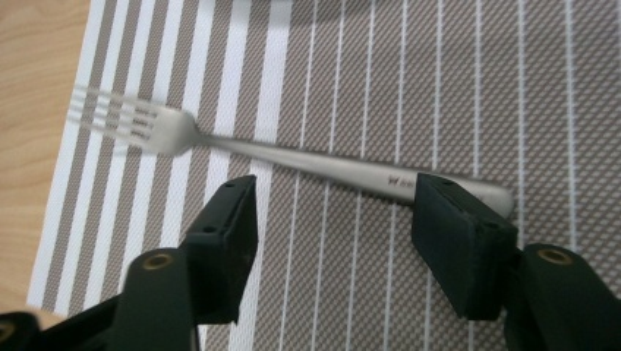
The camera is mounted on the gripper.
(1) Which one is closer up, the placemat at pixel (441, 88) or pixel (194, 72)?
Solution: placemat at pixel (441, 88)
(2) the depth at pixel (561, 224)? Give it in metres. Leave out the unit.
Solution: 0.094
(3) Is pixel (153, 259) nearer the camera than pixel (46, 296), or is it the reverse?
Solution: pixel (153, 259)
(4) For this image, determine the depth of pixel (440, 237). Give it in metres. Leave out the unit.
Solution: 0.077
(5) Could you tell me how far apart pixel (440, 237) and the placemat at pixel (441, 88) really are? Give it in metres. Leave out the unit.
Solution: 0.060
(6) Find which of pixel (511, 263) and pixel (216, 154) lies farther from the camera.
Solution: pixel (216, 154)
(7) Can you estimate how far pixel (46, 296) is from pixel (194, 72)? Give it in metres. Leave out the unit.
Solution: 0.149
